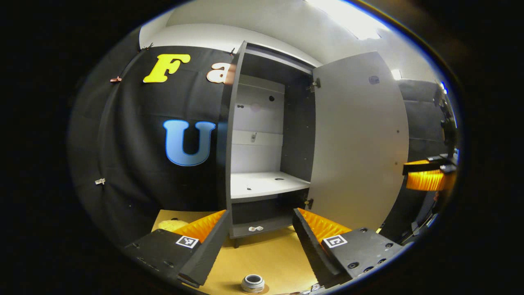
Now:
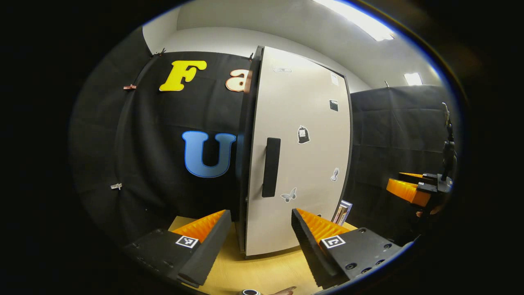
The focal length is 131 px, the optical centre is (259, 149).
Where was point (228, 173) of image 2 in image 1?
[208, 160]
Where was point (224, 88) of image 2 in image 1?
[205, 79]
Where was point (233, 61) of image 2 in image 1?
[215, 55]
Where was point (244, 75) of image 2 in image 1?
[224, 68]
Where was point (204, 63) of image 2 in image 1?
[187, 56]
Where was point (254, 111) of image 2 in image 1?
moved
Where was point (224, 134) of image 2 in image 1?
[204, 122]
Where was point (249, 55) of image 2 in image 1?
[231, 50]
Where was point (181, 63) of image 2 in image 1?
[166, 56]
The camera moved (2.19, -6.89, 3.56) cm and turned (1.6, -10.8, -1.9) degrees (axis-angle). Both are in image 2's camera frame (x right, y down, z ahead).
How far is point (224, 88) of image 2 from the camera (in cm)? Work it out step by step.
Same point in image 1: (205, 79)
Lens distortion: too large to triangulate
Estimated depth ≈ 76.2 cm
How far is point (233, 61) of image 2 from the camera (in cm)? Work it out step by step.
Same point in image 1: (215, 55)
Lens distortion: too large to triangulate
Estimated depth ≈ 77.5 cm
